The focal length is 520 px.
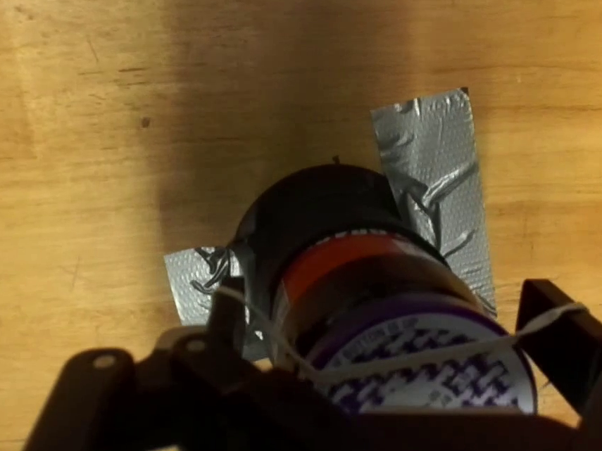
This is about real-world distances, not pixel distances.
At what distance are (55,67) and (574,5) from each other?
24.6 centimetres

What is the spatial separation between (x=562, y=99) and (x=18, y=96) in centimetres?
26.3

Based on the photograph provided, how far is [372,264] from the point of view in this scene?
17.3 cm

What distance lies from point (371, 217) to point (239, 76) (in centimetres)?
9.3

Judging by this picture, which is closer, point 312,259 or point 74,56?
point 312,259

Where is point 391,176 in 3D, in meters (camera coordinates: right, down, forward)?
(0.046, -0.025, 0.262)

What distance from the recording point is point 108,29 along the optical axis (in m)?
0.23

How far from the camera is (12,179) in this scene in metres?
0.24

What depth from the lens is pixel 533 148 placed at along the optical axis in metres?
0.27

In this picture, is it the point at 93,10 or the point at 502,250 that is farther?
the point at 502,250

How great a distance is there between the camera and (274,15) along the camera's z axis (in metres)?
0.24

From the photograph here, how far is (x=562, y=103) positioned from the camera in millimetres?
263

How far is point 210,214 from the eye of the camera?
0.26 meters

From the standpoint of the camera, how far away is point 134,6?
0.23 m

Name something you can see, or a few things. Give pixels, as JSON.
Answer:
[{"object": "pale rubber band", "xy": [420, 359]}]

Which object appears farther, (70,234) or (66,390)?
(70,234)

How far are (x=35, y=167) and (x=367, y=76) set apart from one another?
16.5 centimetres

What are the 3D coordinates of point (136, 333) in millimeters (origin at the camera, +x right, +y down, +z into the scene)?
(-87, 57, 272)
